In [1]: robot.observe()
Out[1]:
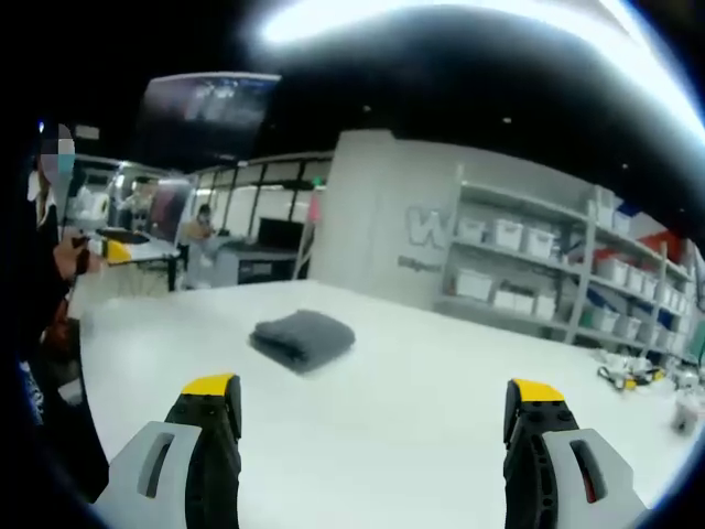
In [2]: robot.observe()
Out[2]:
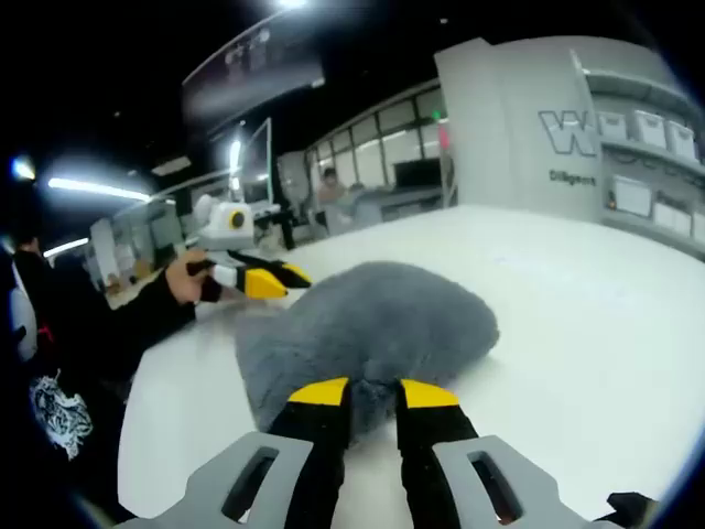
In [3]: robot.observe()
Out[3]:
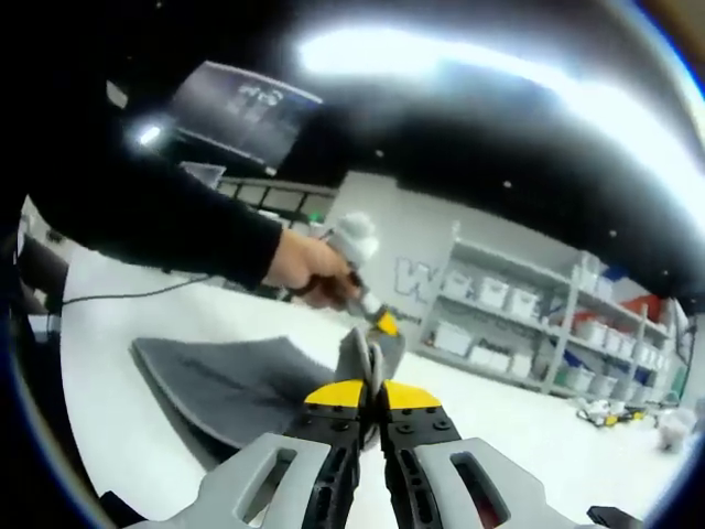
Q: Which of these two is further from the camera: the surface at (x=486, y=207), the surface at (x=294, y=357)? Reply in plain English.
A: The surface at (x=486, y=207) is further away.
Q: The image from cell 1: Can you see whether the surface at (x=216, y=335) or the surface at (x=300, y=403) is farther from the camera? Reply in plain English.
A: The surface at (x=216, y=335), I'd say.
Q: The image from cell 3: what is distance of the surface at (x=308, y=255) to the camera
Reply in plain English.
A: Looks like 0.31 m.
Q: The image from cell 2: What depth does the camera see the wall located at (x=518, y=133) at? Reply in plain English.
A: It's 1.90 m away.
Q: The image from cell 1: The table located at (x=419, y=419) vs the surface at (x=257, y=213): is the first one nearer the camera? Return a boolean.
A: true
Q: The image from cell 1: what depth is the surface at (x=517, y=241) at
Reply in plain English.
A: I'd estimate 2.13 m.
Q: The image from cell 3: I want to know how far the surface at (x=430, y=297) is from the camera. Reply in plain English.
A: Looks like 2.58 m.
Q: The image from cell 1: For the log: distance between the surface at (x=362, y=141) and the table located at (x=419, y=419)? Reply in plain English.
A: About 3.77 m apart.
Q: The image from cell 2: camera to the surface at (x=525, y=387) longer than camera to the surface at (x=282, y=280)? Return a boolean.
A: false
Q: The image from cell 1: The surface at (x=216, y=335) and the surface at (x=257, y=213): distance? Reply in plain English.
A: That's roughly 4.46 m.
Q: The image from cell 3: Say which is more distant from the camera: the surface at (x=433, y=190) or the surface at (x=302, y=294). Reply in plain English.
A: The surface at (x=433, y=190), it's more distant.
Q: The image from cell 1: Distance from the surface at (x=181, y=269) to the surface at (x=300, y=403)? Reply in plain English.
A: I'd say 3.45 m.
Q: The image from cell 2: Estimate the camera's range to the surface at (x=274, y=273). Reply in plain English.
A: Close to 0.29 m.
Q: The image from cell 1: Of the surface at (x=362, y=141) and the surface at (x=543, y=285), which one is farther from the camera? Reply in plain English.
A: I'd go with the surface at (x=362, y=141).
